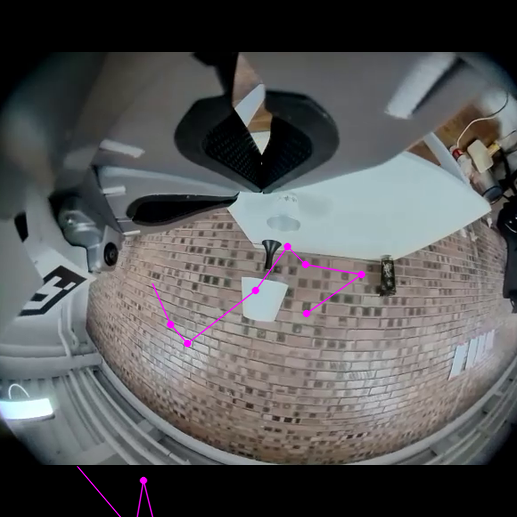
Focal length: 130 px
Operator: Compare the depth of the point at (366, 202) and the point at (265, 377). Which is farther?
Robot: My answer is the point at (265, 377).
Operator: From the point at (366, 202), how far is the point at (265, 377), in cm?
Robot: Close to 90.1 cm.
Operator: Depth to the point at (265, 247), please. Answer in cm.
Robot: About 65.7 cm from the camera.
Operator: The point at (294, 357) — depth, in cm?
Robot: About 60.5 cm.
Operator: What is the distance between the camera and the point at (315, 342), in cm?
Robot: 60.1 cm.
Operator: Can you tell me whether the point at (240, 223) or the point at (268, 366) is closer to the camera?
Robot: The point at (240, 223) is closest.
